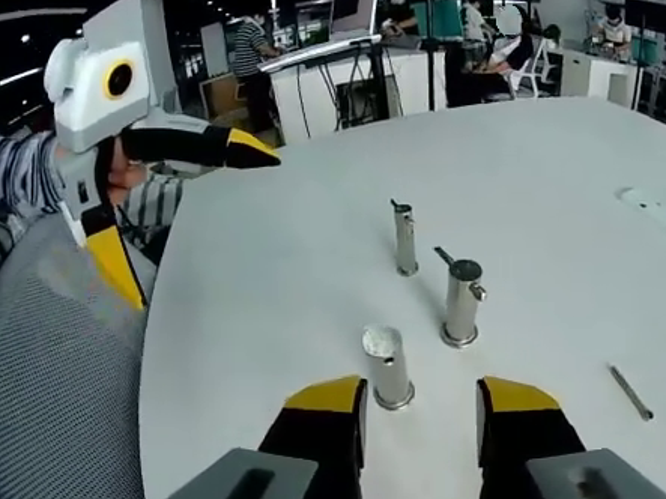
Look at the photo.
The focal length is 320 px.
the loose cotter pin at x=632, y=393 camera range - 123 millimeters
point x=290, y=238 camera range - 345 millimeters
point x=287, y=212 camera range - 390 millimeters
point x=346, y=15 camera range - 666 millimeters
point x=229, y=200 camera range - 455 millimeters
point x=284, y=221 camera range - 375 millimeters
